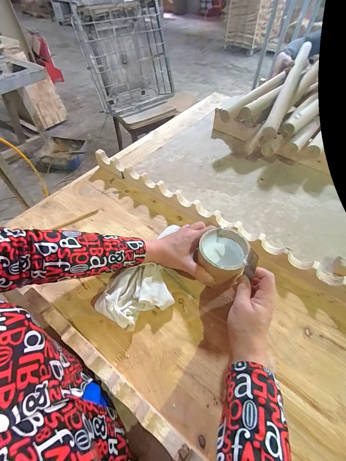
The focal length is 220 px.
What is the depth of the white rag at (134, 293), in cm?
37.4
